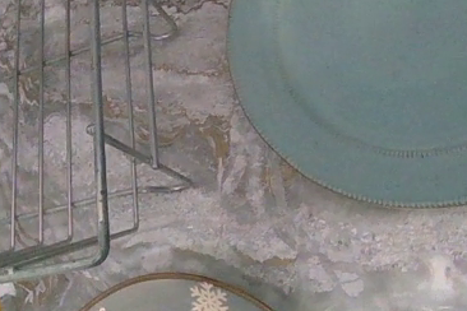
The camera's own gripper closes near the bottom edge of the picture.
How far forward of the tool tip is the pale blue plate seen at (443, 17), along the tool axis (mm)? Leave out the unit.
206
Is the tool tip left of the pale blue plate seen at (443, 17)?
yes
